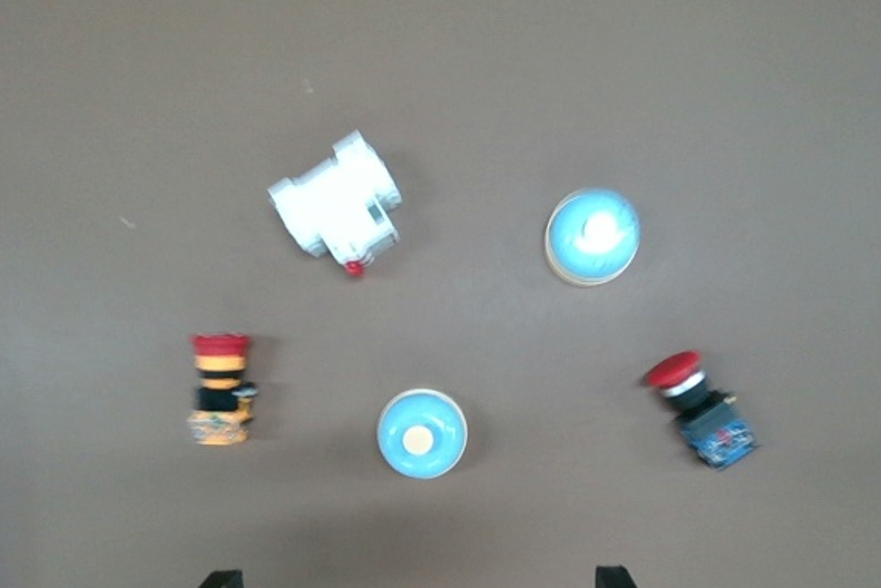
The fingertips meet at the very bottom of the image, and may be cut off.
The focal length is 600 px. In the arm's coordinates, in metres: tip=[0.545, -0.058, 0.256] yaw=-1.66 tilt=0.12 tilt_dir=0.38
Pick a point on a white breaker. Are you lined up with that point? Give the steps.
White breaker: at (334, 209)
Going straight down, the gripper lands at: (460, 445)
Offset right in the picture ≈ -0.081 m
Offset up in the picture ≈ 0.161 m
Picture right, in the arm's axes = (cos(yaw), sin(yaw)) = (cos(-1.66), sin(-1.66)) = (-0.089, -0.996)
Picture up, in the arm's axes = (-sin(yaw), cos(yaw)) = (0.996, -0.089)
Move = offset right × picture right + offset up × picture up = -0.081 × (-0.089, -0.996) + 0.161 × (0.996, -0.089) = (0.168, 0.066) m
Goal = tip + move = (0.545, -0.058) + (0.168, 0.066) = (0.713, 0.008) m
Distance to move = √(0.168² + 0.066²) = 0.180 m
Lined up (within 0.02 m)? 0.180 ≥ 0.02, so no
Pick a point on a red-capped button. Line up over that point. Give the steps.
Red-capped button: at (673, 371)
Going straight down, the gripper lands at: (460, 445)
Offset right in the picture ≈ 0.144 m
Offset up in the picture ≈ 0.049 m
Picture right, in the arm's axes = (cos(yaw), sin(yaw)) = (cos(-1.66), sin(-1.66)) = (-0.089, -0.996)
Picture up, in the arm's axes = (-sin(yaw), cos(yaw)) = (0.996, -0.089)
Move = offset right × picture right + offset up × picture up = 0.144 × (-0.089, -0.996) + 0.049 × (0.996, -0.089) = (0.036, -0.148) m
Goal = tip + move = (0.545, -0.058) + (0.036, -0.148) = (0.581, -0.206) m
Distance to move = √(0.036² + (-0.148)²) = 0.152 m
Lined up already (within 0.02 m)? 0.152 ≥ 0.02, so no
